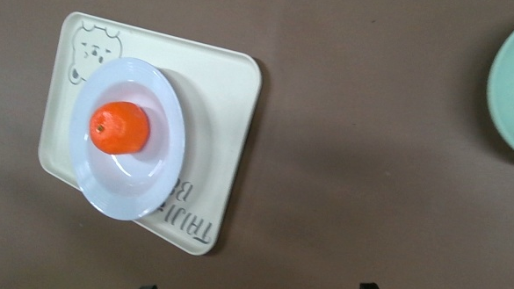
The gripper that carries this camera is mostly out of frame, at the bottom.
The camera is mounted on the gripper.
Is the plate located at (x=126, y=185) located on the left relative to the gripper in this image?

yes

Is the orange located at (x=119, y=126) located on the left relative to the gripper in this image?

yes

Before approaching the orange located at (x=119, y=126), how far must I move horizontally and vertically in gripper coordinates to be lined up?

20.2 centimetres left and 7.7 centimetres up

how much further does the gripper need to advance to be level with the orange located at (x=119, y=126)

29.7 centimetres

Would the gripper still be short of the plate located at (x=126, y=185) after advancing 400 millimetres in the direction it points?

no

